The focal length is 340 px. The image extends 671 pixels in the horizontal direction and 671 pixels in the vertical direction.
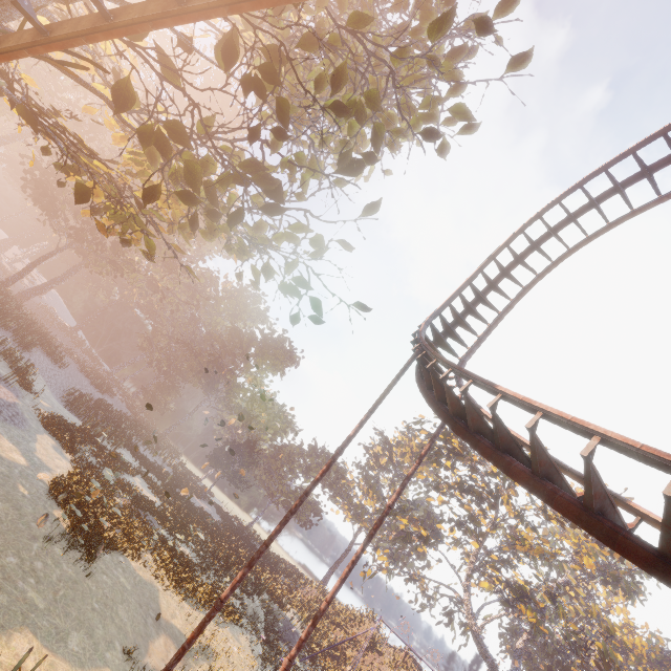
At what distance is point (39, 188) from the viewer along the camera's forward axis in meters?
35.8

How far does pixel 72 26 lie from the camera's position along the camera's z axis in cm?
399

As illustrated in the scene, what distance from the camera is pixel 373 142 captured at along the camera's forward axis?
5.18 metres

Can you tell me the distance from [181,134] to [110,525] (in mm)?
17350

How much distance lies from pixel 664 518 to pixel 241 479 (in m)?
45.0

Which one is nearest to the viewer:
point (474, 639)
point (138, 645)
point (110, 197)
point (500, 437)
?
point (500, 437)

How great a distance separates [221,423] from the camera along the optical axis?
16.8 m

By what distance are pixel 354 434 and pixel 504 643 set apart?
7712cm

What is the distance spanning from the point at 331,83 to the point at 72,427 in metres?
27.3

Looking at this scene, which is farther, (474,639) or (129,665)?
(474,639)

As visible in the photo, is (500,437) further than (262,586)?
No

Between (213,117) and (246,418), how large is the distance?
51989 millimetres

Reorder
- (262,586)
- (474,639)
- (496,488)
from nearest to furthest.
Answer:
1. (262,586)
2. (496,488)
3. (474,639)

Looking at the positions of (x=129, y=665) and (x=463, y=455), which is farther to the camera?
(x=463, y=455)

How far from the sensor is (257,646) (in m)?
18.5

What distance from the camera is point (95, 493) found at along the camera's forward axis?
12.3 metres

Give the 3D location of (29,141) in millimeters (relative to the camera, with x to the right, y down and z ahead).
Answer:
(-47483, -30216, 52125)

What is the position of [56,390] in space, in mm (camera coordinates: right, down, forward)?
(-26286, 5178, 31562)

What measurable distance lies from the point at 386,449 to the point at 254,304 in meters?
43.0

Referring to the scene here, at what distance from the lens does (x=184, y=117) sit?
47906mm

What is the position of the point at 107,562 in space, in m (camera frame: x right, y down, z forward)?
(-9.19, 9.14, 13.52)

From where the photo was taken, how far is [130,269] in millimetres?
42125

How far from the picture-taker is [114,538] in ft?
47.6
